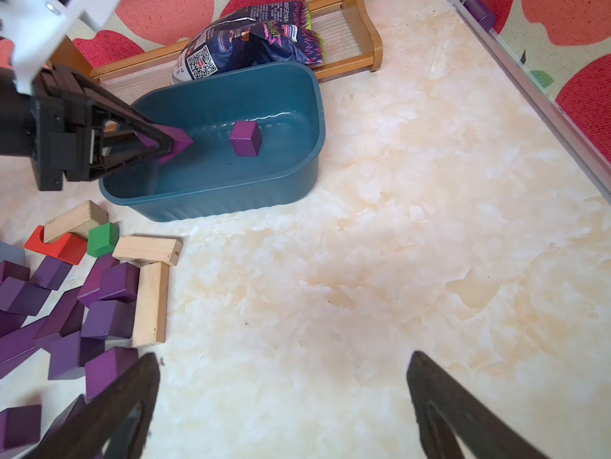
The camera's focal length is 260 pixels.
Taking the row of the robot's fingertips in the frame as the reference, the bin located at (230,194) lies above it.
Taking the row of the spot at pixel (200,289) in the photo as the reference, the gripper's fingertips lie below it.
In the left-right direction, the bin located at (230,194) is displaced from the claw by 2.0 inches left.
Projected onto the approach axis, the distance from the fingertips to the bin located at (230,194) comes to 7.0 inches.
